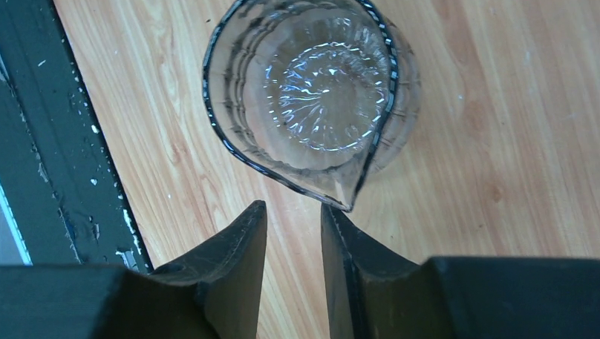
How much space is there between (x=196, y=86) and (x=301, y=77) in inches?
3.40

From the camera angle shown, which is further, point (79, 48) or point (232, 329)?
point (79, 48)

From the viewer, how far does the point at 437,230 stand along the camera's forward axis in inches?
8.15

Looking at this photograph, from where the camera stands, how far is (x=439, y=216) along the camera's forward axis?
0.674ft

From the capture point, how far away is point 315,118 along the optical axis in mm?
196

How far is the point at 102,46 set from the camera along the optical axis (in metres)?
0.245

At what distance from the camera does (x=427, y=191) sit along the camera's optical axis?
205mm

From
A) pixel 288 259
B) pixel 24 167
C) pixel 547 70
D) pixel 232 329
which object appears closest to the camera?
pixel 232 329

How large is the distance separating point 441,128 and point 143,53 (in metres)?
0.218

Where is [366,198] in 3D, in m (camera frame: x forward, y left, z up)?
(0.214, -0.044, -0.019)

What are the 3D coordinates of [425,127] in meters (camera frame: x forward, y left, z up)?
(0.200, -0.078, 0.026)

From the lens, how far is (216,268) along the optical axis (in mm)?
71

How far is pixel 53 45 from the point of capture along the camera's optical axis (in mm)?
253

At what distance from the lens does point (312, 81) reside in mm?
191

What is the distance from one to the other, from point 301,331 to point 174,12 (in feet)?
0.830

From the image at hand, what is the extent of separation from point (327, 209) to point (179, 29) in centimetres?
18.3

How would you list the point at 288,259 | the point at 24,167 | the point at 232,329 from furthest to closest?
the point at 24,167
the point at 288,259
the point at 232,329

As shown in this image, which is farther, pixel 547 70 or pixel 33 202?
pixel 33 202

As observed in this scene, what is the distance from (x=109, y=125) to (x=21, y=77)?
0.091 m

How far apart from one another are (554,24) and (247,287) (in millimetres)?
212

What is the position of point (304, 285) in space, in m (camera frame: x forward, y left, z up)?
(0.233, -0.004, -0.085)

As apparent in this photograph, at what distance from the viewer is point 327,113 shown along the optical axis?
0.195 metres
